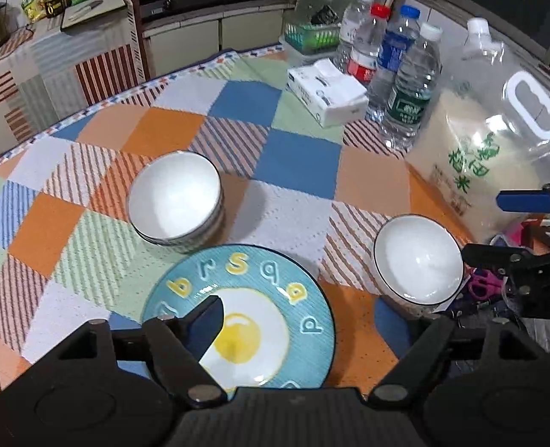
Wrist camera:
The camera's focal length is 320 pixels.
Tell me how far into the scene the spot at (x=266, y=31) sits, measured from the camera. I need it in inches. 54.2 in
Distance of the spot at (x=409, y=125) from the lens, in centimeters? 46.0 cm
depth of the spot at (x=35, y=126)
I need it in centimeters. 105.3 cm
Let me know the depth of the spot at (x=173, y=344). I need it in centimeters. 8.2 cm
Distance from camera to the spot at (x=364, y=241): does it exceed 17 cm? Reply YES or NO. YES
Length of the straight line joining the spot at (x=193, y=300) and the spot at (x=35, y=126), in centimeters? 131.2 cm
